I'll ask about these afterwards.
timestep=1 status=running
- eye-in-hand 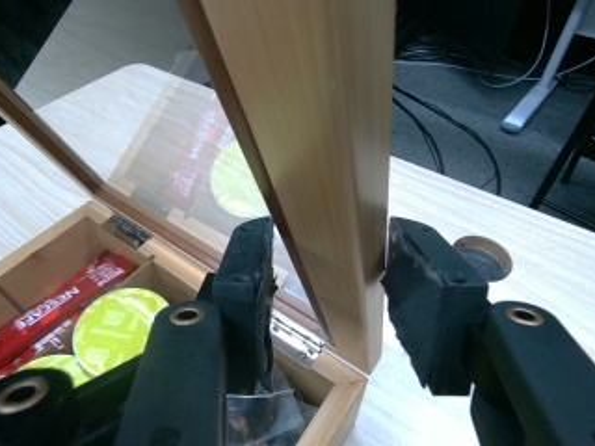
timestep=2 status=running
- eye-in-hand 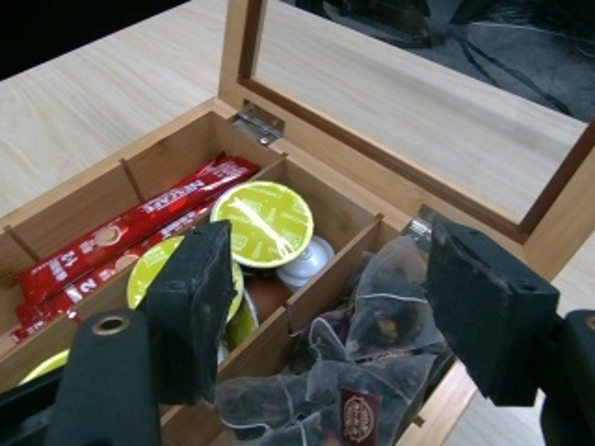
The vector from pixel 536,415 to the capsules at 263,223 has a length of 18 centimeters.
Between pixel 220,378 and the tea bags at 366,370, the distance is 6 centimeters.
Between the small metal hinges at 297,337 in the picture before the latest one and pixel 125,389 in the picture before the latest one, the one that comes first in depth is pixel 125,389 in the picture before the latest one.
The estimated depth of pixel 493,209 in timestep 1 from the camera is 38 centimeters.
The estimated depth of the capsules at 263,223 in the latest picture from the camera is 21 centimeters.
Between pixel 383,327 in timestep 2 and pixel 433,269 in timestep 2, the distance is 10 centimeters.
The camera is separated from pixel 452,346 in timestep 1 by 8 centimeters.
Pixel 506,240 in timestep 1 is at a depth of 36 centimeters.
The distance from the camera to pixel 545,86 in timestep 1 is 164 centimeters.
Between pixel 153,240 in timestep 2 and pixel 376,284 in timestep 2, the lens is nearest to pixel 376,284 in timestep 2.
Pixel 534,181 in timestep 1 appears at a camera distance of 133 centimeters.
